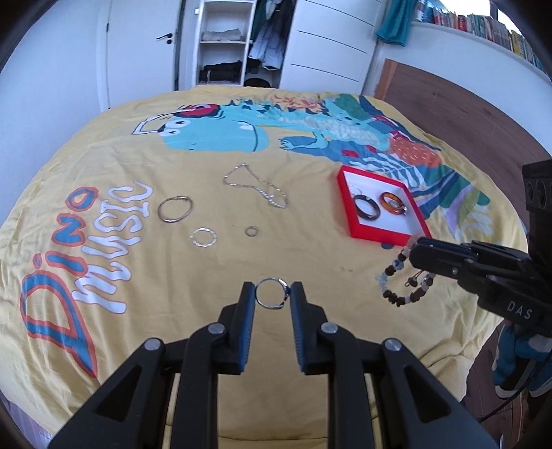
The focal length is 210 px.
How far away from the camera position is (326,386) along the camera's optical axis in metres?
0.207

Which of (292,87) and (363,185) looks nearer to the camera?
(363,185)

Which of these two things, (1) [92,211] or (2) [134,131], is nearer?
(1) [92,211]

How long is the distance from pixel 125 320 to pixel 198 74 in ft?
5.646

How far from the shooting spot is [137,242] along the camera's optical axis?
0.293 meters

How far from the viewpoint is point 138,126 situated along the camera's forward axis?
58.9 centimetres

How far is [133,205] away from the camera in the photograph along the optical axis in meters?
0.345

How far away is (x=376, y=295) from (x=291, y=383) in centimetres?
19.4

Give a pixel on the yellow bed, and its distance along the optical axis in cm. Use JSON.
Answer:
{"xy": [242, 263], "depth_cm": 31.2}

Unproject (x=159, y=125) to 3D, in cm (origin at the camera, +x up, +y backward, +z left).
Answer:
(37.4, -59.4, 39.5)

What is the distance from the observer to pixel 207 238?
332mm

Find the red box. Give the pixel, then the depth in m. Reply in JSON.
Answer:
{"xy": [348, 211], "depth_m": 0.409}

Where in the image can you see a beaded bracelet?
(402, 276)

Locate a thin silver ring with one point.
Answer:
[273,294]

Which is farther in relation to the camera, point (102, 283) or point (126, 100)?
point (126, 100)

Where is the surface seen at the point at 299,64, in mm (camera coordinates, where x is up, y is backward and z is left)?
(1272, -1221, -202)

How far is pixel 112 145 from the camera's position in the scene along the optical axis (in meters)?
0.480

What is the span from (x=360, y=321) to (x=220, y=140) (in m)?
0.551

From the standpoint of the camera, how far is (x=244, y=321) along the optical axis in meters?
0.087

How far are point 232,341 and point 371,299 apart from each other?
0.287 m

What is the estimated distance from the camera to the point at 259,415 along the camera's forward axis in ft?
0.569
